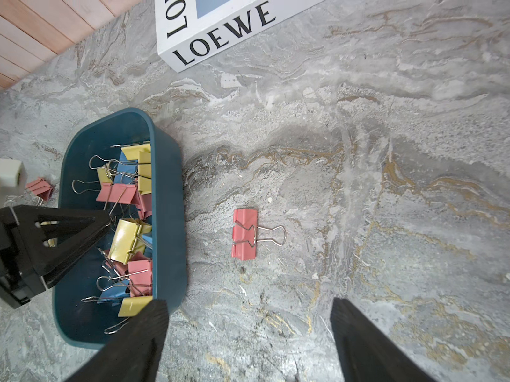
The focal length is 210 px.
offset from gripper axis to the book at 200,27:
left: 0.066 meters, up: 0.137 meters
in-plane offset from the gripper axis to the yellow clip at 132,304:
left: 0.145 meters, down: 0.147 meters
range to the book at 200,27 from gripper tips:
0.303 meters
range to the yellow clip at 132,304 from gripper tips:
0.234 meters
